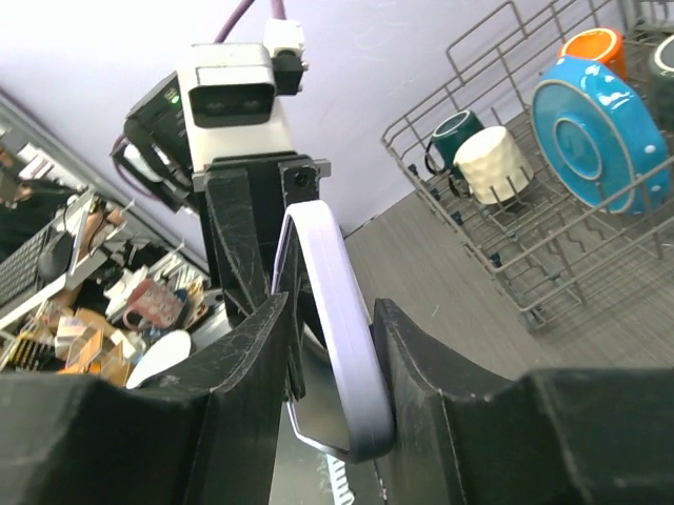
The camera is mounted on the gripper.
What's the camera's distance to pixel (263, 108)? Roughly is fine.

22 cm

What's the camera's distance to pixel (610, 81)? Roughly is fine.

38 cm

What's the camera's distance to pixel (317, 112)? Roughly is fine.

81 cm

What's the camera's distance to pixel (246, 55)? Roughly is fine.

20 cm

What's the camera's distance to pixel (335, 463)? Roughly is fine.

55 cm

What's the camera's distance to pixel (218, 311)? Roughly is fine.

102 cm

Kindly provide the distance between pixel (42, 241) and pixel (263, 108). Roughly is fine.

77 cm

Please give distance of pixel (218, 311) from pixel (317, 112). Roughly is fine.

54 cm

